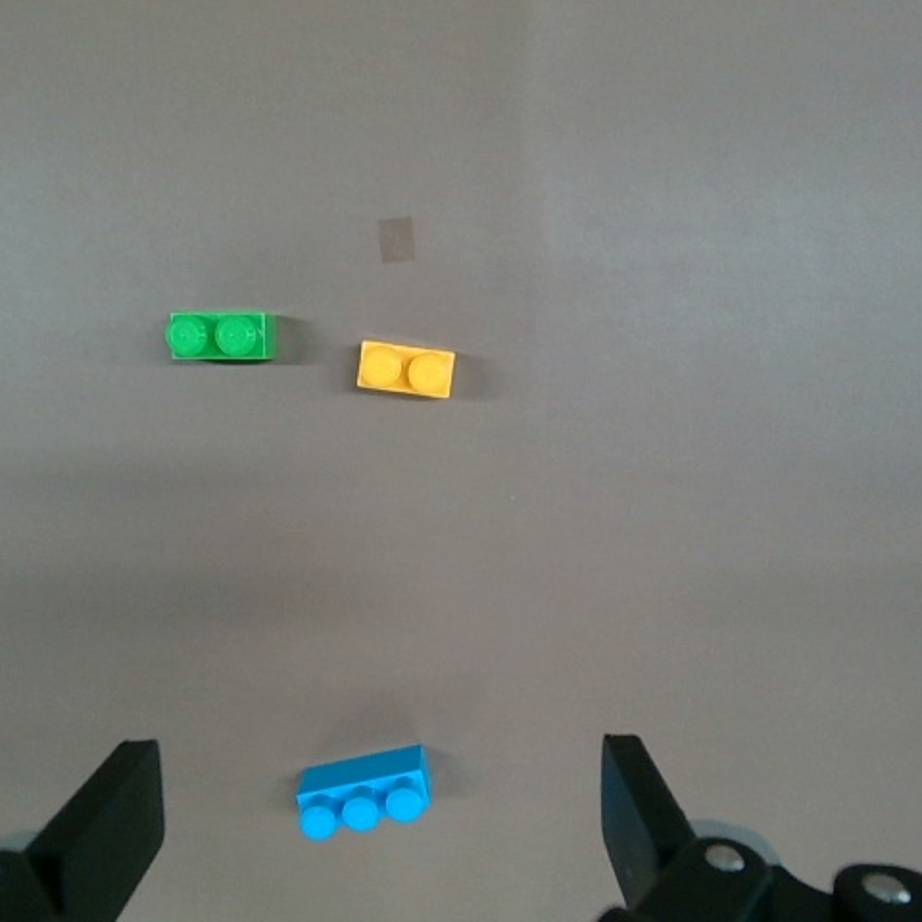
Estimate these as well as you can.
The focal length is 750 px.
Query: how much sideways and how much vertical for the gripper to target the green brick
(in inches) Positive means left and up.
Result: (5.5, 4.7)
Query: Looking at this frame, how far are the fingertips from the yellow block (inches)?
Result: 13.5
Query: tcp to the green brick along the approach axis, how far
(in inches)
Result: 12.7
